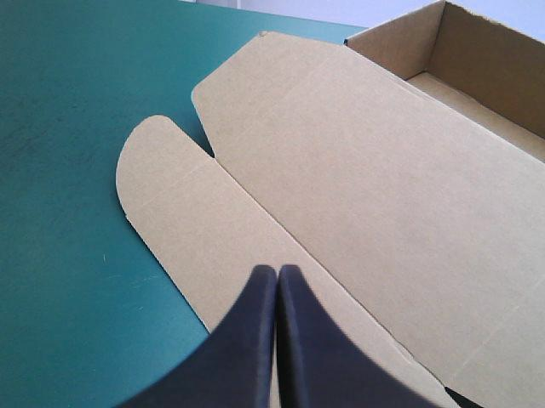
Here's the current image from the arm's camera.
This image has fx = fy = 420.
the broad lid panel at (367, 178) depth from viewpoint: 36.7 centimeters.
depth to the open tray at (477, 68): 53.0 centimeters.
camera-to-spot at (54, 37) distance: 59.1 centimeters.
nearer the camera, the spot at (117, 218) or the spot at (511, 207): The spot at (511, 207).
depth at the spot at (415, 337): 30.1 centimeters.
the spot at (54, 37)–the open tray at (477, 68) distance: 56.5 centimeters.
